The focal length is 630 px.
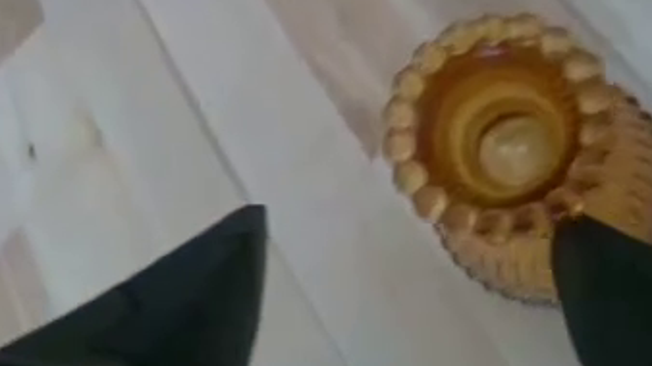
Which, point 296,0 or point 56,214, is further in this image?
point 56,214

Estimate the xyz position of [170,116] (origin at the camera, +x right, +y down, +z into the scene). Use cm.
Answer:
(-5.9, -2.6, 24.0)

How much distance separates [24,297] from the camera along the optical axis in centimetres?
26.0

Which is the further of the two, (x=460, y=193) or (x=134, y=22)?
(x=134, y=22)

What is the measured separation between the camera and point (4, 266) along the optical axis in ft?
0.876

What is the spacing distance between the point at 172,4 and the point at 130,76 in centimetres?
3.3

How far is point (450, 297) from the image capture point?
0.189 m

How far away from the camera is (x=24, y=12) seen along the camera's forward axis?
11.11 inches

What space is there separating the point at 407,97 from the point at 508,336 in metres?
0.101

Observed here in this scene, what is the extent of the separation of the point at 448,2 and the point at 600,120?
113 millimetres

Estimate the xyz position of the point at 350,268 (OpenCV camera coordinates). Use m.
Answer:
(0.008, 0.027, 0.203)

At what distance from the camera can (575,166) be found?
3.96 inches

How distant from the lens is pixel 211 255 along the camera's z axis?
8.6 cm

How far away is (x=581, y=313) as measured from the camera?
0.309 feet

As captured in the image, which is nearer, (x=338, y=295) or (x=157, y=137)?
(x=338, y=295)

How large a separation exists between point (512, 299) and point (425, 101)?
91 mm

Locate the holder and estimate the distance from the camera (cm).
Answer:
(525, 153), 10.9 cm

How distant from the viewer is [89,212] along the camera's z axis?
25.1 centimetres
